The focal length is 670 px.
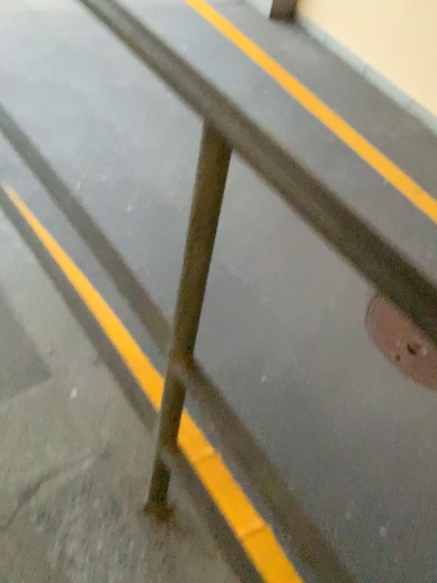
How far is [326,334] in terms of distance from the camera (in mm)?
3304

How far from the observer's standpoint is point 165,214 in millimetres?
3705

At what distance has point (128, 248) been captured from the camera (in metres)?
3.40

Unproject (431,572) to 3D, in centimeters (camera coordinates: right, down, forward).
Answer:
(79, 104, 243)

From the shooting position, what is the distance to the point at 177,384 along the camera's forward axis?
3.61 ft

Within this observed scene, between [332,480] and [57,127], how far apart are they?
9.77ft

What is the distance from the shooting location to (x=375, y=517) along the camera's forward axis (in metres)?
2.57

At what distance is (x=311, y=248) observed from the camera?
385 cm

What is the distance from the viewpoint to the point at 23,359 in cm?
169

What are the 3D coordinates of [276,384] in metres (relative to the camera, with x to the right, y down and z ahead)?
(0.27, 0.43, 3.06)

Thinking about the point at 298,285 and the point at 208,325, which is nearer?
the point at 208,325

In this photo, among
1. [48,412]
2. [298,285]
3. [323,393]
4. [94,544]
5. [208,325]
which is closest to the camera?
[94,544]

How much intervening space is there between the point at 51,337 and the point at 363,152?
111cm

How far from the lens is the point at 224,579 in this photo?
1.34 m

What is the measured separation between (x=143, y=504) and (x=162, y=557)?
0.41 ft

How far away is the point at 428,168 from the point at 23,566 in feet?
13.3

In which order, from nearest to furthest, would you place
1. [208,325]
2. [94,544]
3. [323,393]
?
[94,544] < [323,393] < [208,325]

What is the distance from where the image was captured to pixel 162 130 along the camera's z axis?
15.0 feet

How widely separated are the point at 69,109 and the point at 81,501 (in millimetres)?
3807

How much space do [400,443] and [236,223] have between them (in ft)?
5.73

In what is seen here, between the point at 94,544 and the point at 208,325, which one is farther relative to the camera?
the point at 208,325

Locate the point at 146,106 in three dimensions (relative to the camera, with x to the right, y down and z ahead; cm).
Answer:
(-53, -136, 492)
